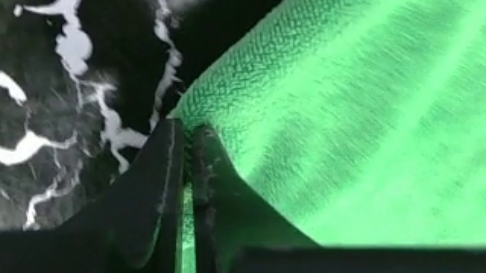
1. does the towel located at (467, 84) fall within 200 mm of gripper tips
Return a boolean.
True
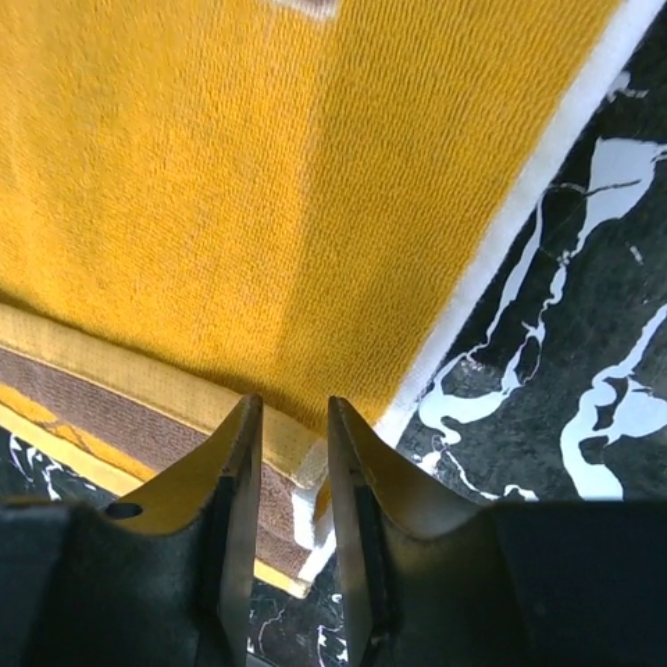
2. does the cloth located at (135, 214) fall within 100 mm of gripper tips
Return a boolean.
True
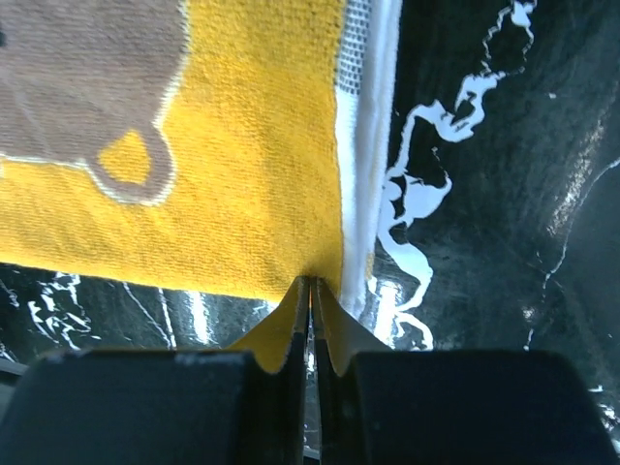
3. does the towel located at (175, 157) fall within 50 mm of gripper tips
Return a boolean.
False
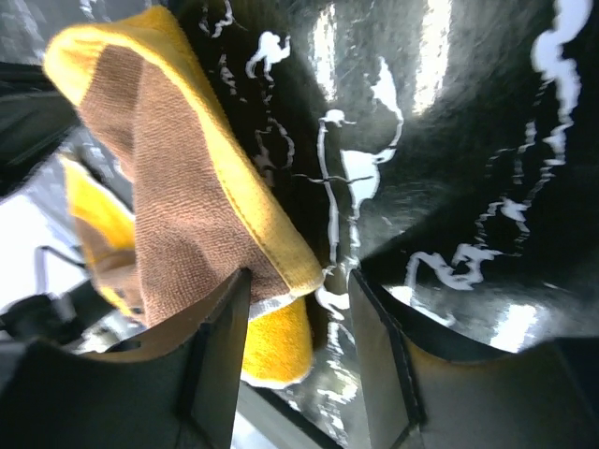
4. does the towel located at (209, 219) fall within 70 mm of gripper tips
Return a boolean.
True
